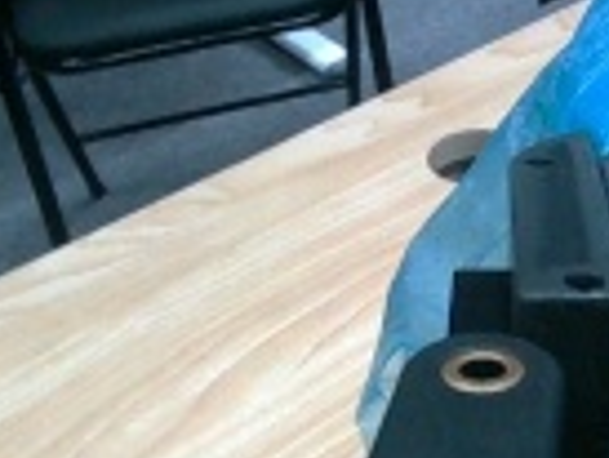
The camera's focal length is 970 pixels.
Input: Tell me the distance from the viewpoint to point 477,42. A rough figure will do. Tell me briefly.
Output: Maybe 189 cm.
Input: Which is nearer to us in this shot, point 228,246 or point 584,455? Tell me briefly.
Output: Point 584,455 is the nearer one.
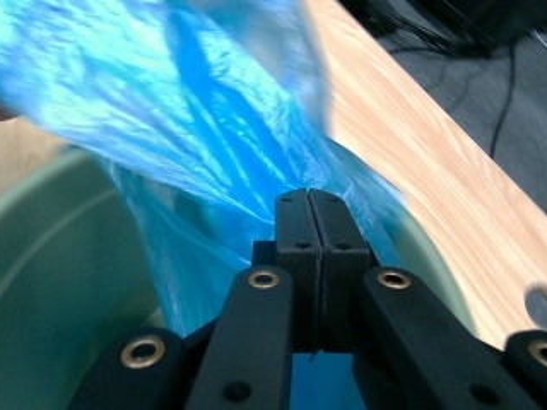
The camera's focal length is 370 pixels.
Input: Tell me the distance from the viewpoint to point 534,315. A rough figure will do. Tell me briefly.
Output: Maybe 36 cm.
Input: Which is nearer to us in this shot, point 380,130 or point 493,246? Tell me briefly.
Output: Point 493,246 is the nearer one.
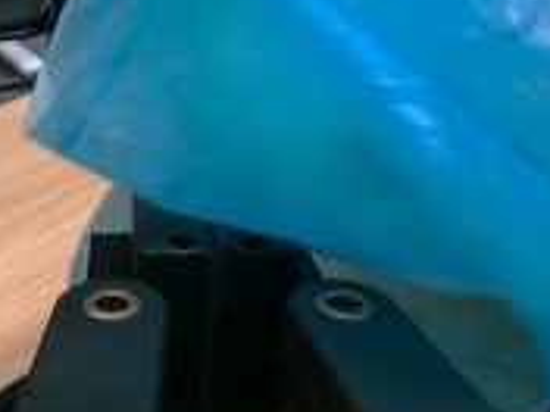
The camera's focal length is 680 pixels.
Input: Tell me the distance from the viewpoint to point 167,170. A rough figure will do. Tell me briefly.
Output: Maybe 9 cm.
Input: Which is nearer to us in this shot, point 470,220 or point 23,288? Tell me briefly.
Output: Point 470,220 is the nearer one.
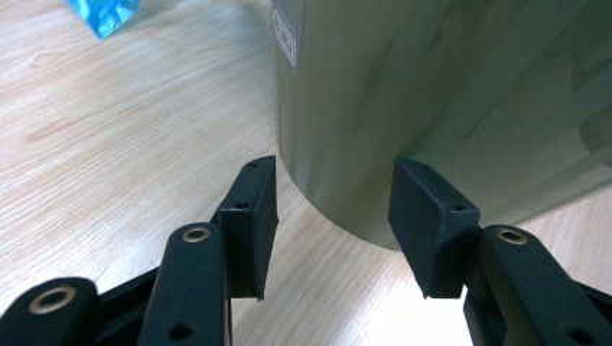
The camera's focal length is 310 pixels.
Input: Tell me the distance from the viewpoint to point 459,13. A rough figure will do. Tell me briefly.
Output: Maybe 7 cm.
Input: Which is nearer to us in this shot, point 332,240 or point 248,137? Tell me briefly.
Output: Point 332,240 is the nearer one.
